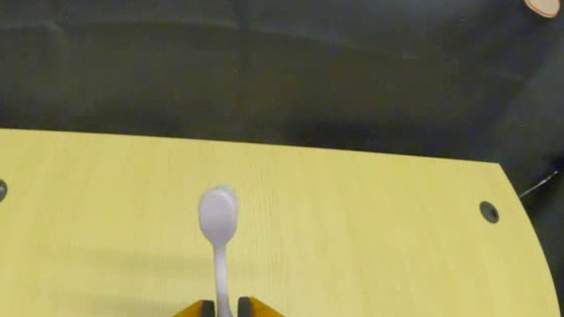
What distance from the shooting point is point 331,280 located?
14.70 inches

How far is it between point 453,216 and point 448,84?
0.890ft

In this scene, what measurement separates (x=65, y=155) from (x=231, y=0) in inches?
14.39

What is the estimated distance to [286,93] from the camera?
542mm

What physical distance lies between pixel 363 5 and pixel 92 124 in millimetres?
538

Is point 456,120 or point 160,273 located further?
point 456,120

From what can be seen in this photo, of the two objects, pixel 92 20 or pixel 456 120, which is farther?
pixel 456 120

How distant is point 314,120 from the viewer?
1.920 ft

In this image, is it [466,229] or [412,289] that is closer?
[412,289]

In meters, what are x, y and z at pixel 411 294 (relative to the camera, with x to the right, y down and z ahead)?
(0.185, 0.204, 0.380)

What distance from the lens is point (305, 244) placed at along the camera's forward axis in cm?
40.4

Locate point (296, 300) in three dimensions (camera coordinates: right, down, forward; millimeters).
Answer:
(24, 188, 347)

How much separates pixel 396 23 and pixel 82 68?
531mm

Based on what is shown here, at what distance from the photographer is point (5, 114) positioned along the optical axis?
0.48m

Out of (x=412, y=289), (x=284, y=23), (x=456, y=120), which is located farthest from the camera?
(x=456, y=120)

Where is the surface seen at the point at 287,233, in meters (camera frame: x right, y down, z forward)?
(0.009, 0.110, 0.410)

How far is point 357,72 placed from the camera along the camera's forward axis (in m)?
0.52

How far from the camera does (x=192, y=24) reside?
434mm

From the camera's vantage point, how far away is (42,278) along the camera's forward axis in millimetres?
272

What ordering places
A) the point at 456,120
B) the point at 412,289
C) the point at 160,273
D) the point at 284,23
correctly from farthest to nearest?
the point at 456,120 > the point at 284,23 > the point at 412,289 > the point at 160,273

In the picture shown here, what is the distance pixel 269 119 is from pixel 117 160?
279 mm

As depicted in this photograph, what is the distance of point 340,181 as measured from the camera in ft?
1.63

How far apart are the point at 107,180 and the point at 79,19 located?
29.8cm
